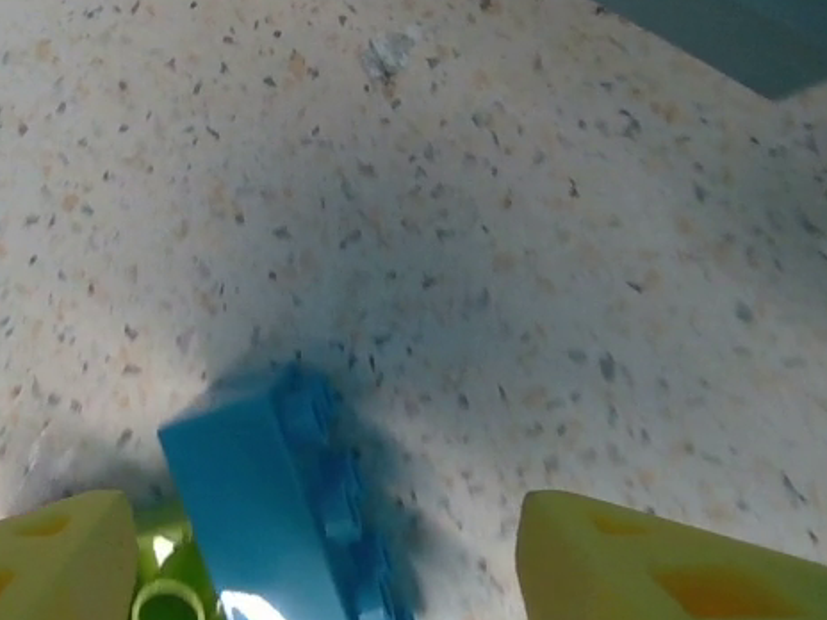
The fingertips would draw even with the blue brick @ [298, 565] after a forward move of 0.8 centimeters.
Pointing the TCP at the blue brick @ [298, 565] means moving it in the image down.
